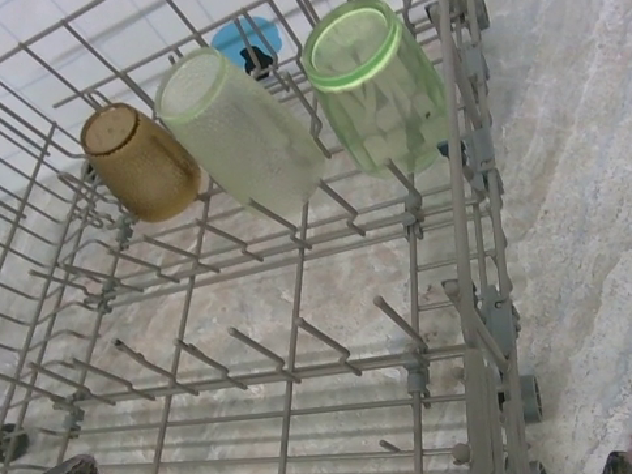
> Give the true size of the pale green cup at (244, 128) along its longest axis. I need it in inches. Digits only.
5.1
> How wide does the pale green cup at (244, 128) measure? I need it in inches. Digits only.
2.7
> Which is nearest the camera out of the amber cup at (141, 162) and the pale green cup at (244, 128)?
pale green cup
